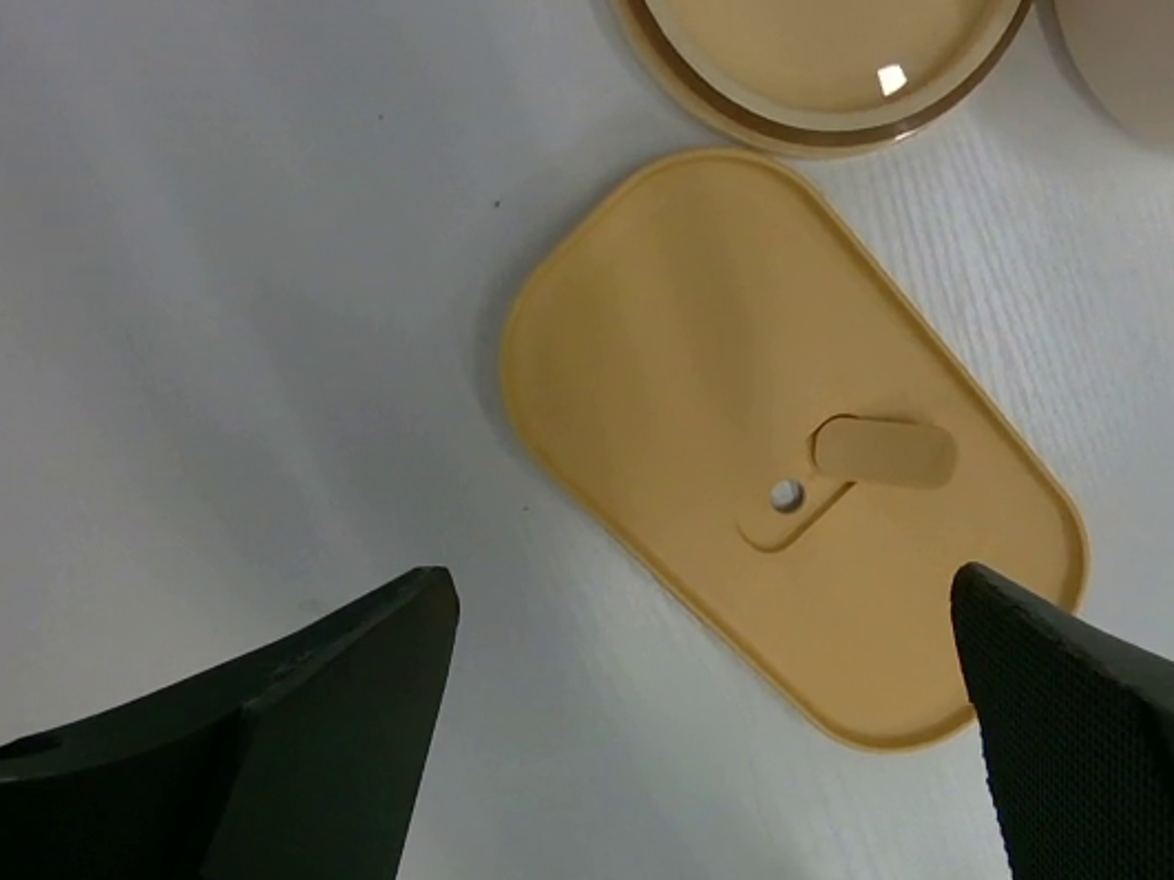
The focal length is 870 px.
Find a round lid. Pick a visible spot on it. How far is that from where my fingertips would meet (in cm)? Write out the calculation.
Where the fingertips would meet: pixel (695, 588), depth ~ 14.9 cm
Round lid: pixel (827, 43), depth ~ 21.7 cm
Ahead = object depth - fingertip depth = 21.7 - 14.9 = 6.8 cm
Right of the fingertips ~ 3.4 cm
Down from the fingertips ~ -12.9 cm
Distance = sqrt(ahead**2 + right**2 + down**2) = sqrt(6.8**2 + 3.4**2 + (-12.9)**2) = 15.0 cm
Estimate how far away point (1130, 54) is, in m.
0.210
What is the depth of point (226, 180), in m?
0.211
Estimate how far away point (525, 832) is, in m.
0.266
